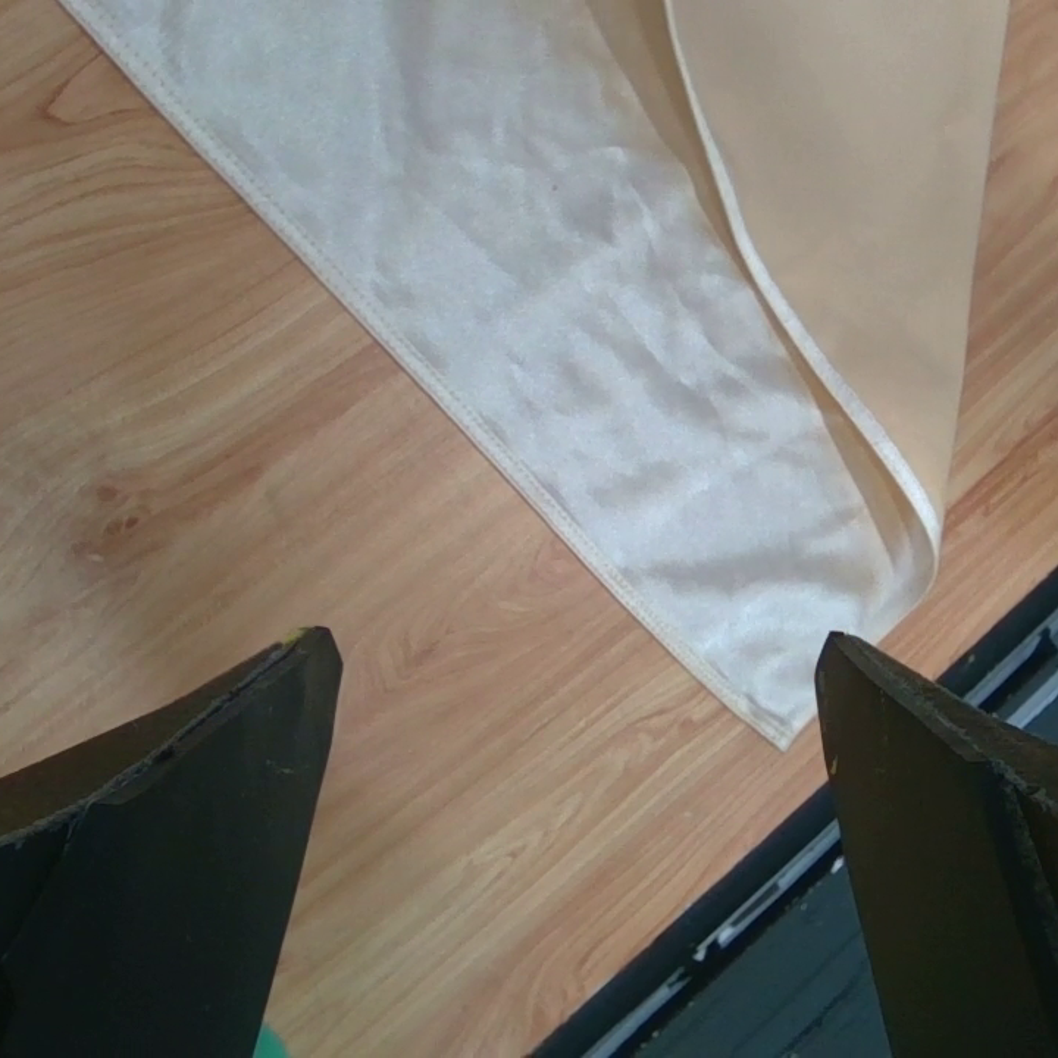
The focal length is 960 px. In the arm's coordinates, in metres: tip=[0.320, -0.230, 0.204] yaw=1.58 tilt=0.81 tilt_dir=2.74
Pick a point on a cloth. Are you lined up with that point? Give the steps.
Cloth: at (629, 200)
Going straight down, the gripper lands at: (362, 514)
Offset right in the image ≈ 0.098 m
Offset up in the image ≈ 0.110 m
Image right, in the arm's axes = (cos(yaw), sin(yaw)) = (cos(1.58), sin(1.58)) = (-0.009, 1.000)
Image up, in the arm's axes = (-sin(yaw), cos(yaw)) = (-1.000, -0.009)
Move = offset right × image right + offset up × image up = 0.098 × (-0.009, 1.000) + 0.110 × (-1.000, -0.009) = (-0.111, 0.097) m
Goal = tip + move = (0.320, -0.230) + (-0.111, 0.097) = (0.209, -0.133) m
Distance to move = √((-0.111)² + 0.097²) = 0.147 m
Lined up (within 0.02 m)? 0.147 ≥ 0.02, so no
